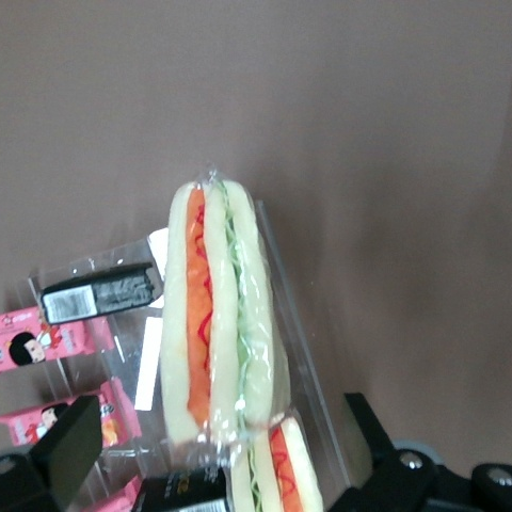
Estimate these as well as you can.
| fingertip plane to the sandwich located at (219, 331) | 6.7 cm |
